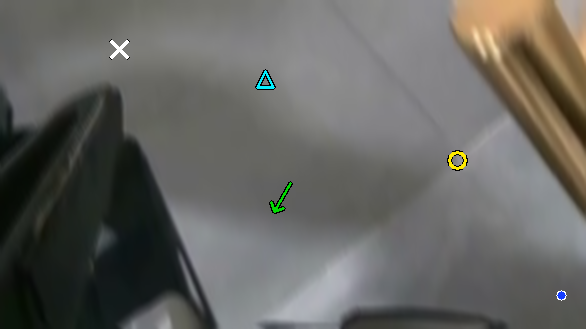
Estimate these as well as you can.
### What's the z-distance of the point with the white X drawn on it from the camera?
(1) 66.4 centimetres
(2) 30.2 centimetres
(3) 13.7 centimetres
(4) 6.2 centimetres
(1)

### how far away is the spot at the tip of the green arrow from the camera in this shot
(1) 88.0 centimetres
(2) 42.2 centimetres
(1)

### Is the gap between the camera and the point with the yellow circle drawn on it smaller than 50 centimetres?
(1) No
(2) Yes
(1)

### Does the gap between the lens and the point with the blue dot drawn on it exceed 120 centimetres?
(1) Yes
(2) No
(2)

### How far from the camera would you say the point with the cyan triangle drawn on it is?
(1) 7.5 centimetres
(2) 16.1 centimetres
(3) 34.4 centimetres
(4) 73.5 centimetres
(4)

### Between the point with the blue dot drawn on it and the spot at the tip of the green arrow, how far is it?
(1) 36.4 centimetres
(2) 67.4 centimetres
(1)

